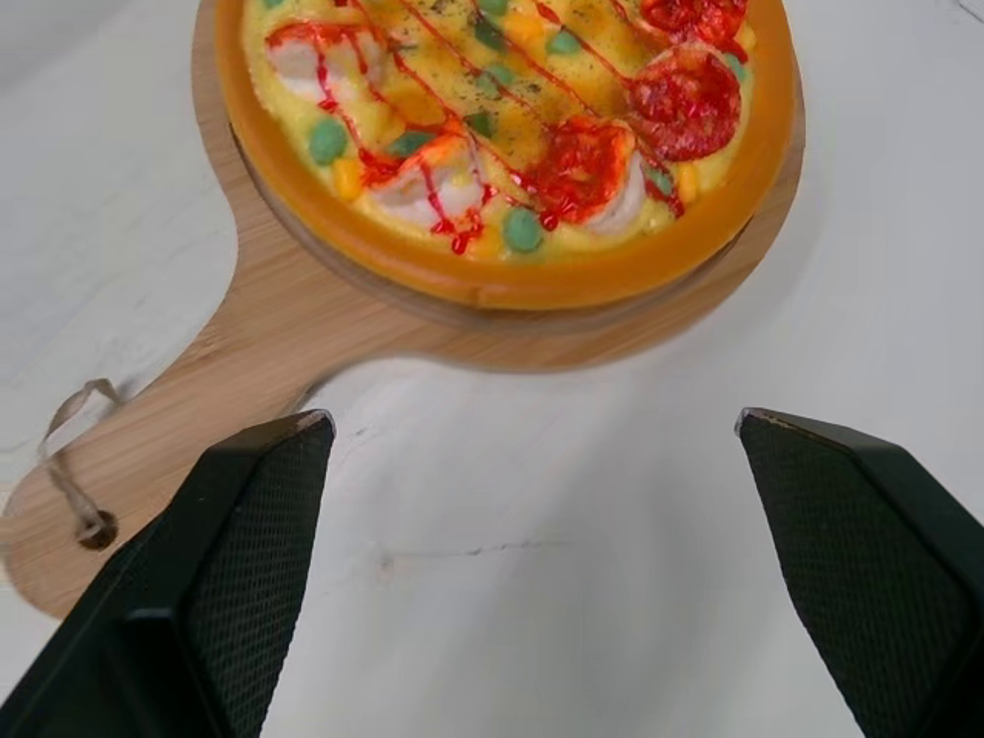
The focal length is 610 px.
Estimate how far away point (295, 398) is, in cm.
16.0
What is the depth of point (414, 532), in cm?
17.1
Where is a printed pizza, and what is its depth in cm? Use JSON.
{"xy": [514, 131], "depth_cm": 16.2}
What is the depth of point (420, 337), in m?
0.169
